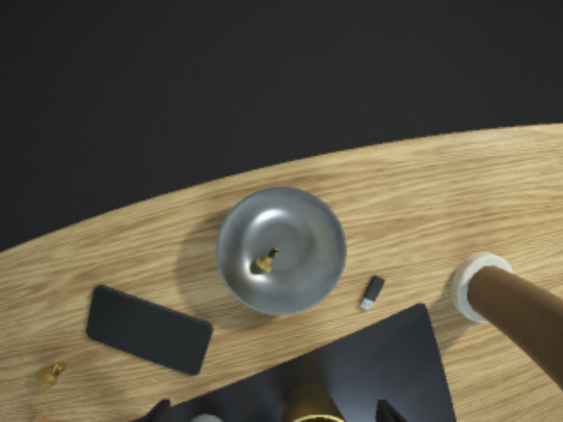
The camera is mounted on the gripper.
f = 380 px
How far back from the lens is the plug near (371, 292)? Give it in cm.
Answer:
Along the camera's viewing axis, the plug near (371, 292) is 44.1 centimeters out.
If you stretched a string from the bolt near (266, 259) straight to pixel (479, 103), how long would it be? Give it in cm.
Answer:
A string stretched from the bolt near (266, 259) to pixel (479, 103) would measure 122.6 centimeters.
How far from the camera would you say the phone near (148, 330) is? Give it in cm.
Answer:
From where the picture was taken, the phone near (148, 330) is about 43.2 centimeters away.
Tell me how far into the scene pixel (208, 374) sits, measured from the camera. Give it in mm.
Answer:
Along the camera's viewing axis, pixel (208, 374) is 448 millimeters out.
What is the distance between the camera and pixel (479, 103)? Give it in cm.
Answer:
In this image, the depth of pixel (479, 103) is roughly 127.0 centimeters.
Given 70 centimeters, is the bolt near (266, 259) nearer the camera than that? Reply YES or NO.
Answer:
YES.
